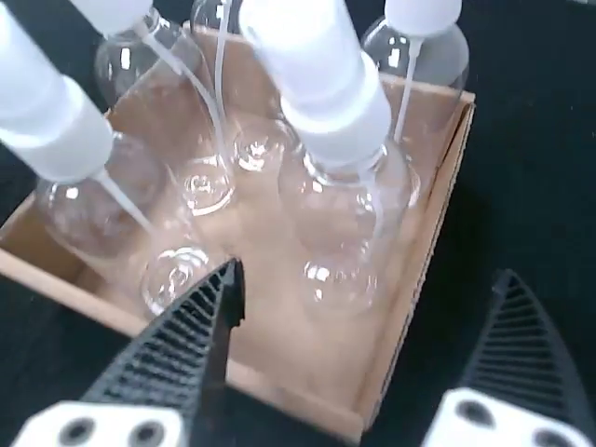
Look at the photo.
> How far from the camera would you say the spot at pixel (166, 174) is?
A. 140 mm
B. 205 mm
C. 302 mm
A
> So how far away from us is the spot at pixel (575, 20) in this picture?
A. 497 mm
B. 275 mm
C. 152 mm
B
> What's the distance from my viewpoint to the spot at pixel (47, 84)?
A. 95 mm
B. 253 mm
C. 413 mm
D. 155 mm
A
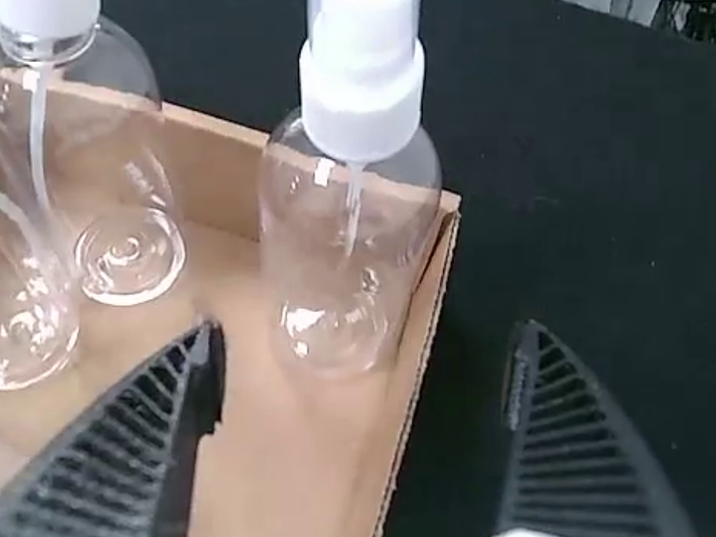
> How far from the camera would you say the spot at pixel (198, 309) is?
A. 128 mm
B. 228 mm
B
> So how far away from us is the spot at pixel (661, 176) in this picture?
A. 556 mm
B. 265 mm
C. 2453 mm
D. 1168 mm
B
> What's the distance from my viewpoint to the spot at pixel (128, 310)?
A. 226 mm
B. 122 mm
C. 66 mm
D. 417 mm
A
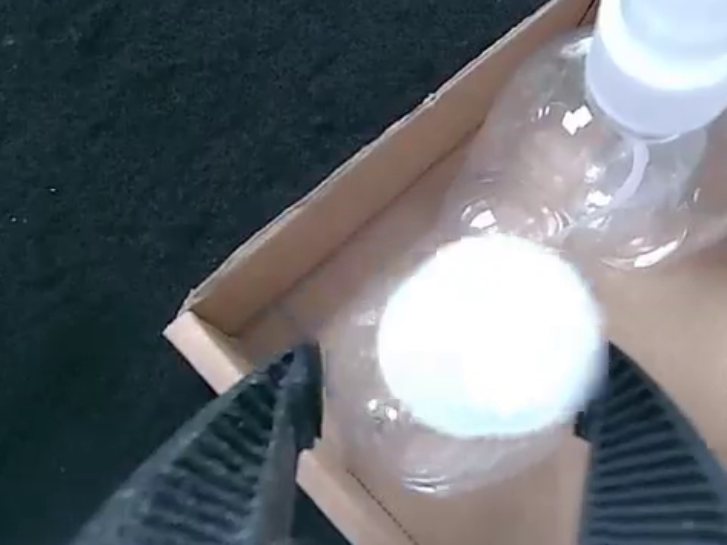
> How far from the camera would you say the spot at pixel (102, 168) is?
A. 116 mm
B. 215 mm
B
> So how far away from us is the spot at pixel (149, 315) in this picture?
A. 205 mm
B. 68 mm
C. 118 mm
A
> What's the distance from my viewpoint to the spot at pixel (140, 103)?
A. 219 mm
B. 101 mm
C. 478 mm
A
